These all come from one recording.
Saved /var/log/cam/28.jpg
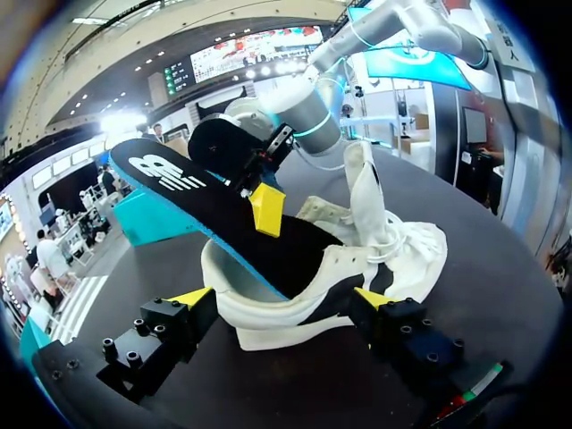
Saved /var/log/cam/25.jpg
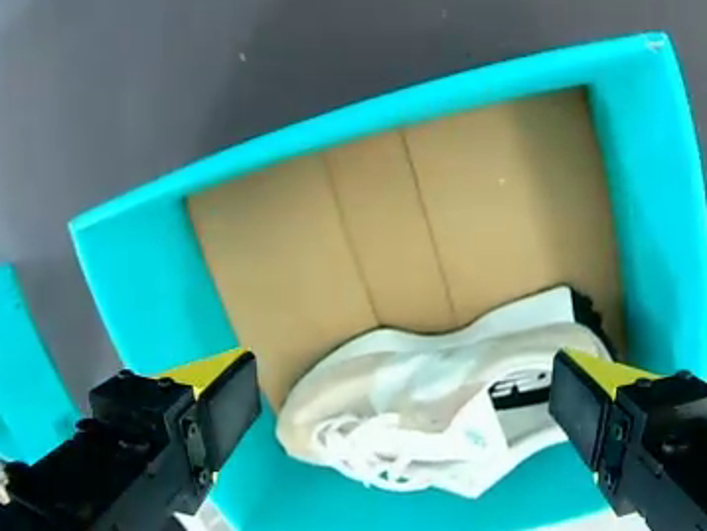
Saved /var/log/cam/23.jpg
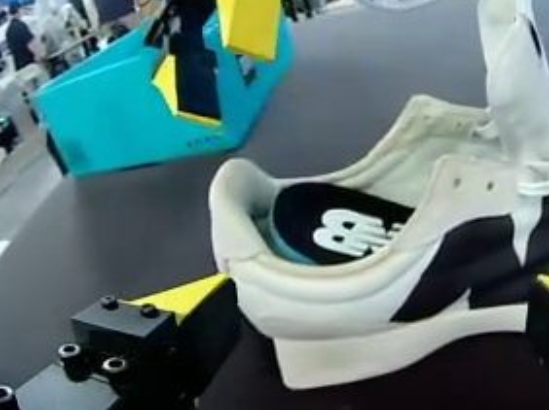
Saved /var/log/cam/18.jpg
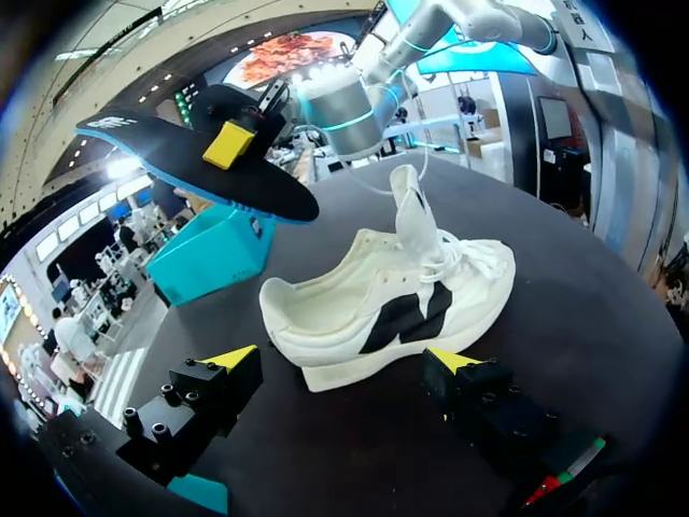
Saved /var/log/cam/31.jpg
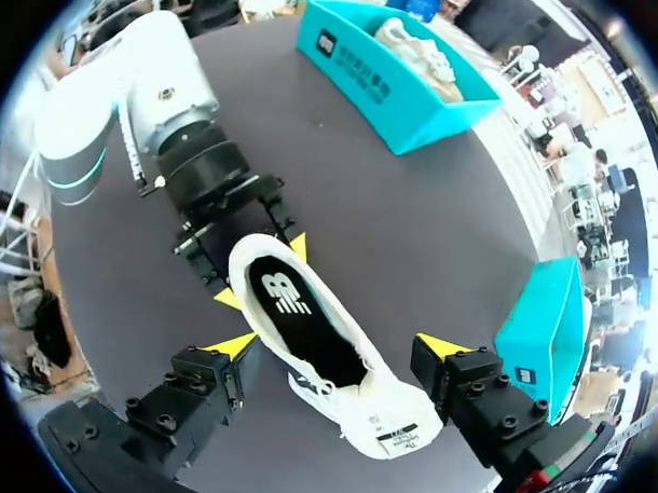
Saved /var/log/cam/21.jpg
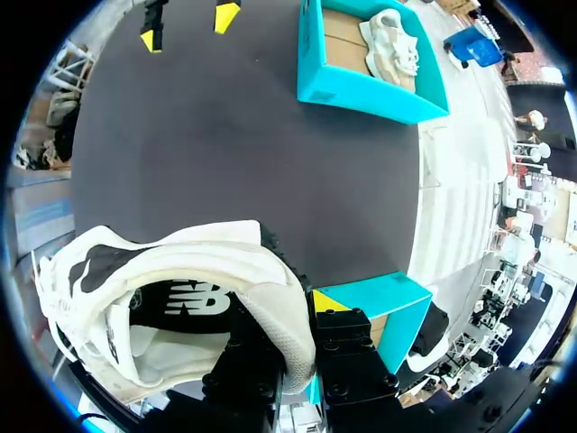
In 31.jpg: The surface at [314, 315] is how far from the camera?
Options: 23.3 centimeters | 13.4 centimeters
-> 23.3 centimeters
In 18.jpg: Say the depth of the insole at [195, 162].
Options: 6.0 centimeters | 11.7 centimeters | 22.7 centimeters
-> 11.7 centimeters
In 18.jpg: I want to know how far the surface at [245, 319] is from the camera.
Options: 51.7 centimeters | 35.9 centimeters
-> 35.9 centimeters
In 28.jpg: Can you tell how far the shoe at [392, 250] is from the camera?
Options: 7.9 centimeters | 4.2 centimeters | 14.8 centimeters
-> 14.8 centimeters
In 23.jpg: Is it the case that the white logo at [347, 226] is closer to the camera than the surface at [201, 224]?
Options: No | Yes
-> Yes
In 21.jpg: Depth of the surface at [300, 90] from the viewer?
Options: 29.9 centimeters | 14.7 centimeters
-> 29.9 centimeters
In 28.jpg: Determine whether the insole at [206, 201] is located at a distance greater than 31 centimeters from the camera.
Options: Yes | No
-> No
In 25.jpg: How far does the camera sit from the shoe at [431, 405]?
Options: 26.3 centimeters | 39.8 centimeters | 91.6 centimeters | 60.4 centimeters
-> 26.3 centimeters
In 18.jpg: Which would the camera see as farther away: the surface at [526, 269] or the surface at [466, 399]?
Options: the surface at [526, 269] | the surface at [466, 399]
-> the surface at [526, 269]
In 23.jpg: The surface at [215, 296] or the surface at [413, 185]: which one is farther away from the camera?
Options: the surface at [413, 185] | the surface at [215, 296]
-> the surface at [413, 185]
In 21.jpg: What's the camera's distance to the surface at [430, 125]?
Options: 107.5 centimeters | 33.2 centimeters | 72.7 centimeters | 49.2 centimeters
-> 107.5 centimeters
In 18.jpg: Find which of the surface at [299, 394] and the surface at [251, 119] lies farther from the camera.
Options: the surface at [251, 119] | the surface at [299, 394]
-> the surface at [299, 394]
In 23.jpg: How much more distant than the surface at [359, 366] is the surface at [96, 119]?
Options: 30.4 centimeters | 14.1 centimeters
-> 30.4 centimeters
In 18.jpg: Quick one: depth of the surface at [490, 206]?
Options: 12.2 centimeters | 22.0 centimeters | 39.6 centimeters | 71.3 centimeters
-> 39.6 centimeters
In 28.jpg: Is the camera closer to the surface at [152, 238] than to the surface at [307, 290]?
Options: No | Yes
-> No
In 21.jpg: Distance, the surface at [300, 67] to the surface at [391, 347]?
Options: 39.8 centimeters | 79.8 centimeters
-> 79.8 centimeters
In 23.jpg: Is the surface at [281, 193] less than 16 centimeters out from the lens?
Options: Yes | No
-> No
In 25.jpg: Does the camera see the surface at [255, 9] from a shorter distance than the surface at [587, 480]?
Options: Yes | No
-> No
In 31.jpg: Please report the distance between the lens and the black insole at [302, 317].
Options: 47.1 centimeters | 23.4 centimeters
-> 23.4 centimeters
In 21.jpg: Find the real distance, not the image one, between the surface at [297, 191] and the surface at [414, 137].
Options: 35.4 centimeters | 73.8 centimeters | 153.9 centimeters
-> 35.4 centimeters
